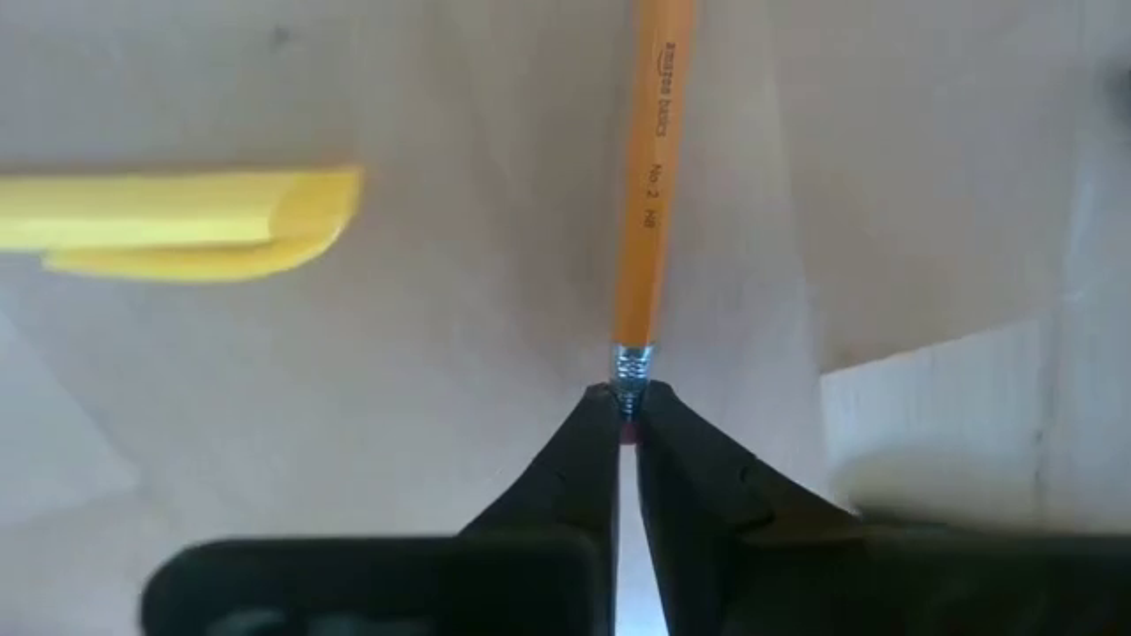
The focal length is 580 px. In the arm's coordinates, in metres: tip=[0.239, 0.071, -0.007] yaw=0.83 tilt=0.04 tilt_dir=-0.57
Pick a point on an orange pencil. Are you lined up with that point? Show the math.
Orange pencil: at (649, 168)
Going straight down, the gripper lands at: (618, 398)
Error right in the image ≈ 0.003 m
Error up in the image ≈ 0.044 m
Image right, in the arm's axes = (cos(yaw), sin(yaw)) = (cos(0.83), sin(0.83)) = (0.675, 0.738)
Image up, in the arm's axes = (-sin(yaw), cos(yaw)) = (-0.738, 0.675)
Move = error right × image right + error up × image up = 0.003 × (0.675, 0.738) + 0.044 × (-0.738, 0.675) = (-0.030, 0.032) m
Target = tip + move = (0.239, 0.071) + (-0.030, 0.032) = (0.209, 0.103) m
Distance to move = √((-0.030)² + 0.032²) = 0.044 m
Lined up (within 0.02 m)? 0.044 ≥ 0.02, so no
